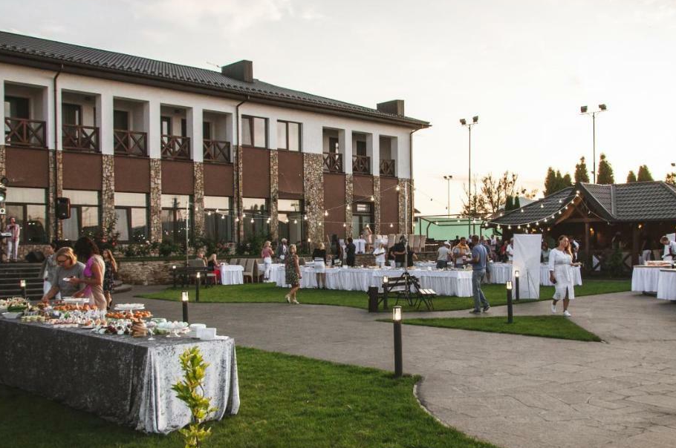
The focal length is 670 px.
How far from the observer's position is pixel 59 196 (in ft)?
84.7

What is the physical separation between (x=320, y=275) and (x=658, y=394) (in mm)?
17556

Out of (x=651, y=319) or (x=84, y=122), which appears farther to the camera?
(x=84, y=122)

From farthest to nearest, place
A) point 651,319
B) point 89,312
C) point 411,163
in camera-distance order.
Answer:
point 411,163, point 651,319, point 89,312

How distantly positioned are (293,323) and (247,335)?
1772 mm

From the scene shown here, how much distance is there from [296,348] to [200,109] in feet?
72.2

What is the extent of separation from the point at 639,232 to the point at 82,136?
24103 mm

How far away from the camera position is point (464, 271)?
2011 cm

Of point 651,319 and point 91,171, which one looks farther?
point 91,171

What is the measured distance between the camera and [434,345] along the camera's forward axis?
10.6 m

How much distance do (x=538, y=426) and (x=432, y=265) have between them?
705 inches

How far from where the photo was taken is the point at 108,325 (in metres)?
7.00

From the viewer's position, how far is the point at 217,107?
3123 centimetres

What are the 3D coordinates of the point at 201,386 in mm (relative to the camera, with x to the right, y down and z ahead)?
(-1175, 1410, 5772)

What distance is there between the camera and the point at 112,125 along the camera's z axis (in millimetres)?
27991

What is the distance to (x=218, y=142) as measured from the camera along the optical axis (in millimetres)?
31353

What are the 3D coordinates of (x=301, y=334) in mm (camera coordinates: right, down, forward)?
(-659, 2047, 12242)

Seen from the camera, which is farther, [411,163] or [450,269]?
[411,163]

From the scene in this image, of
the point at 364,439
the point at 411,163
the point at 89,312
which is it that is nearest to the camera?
the point at 364,439

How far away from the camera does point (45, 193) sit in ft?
85.9

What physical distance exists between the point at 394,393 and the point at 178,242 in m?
23.6

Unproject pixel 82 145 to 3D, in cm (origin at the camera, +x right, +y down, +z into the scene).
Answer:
(-1017, -314, 2734)

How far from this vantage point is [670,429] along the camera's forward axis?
5.57m
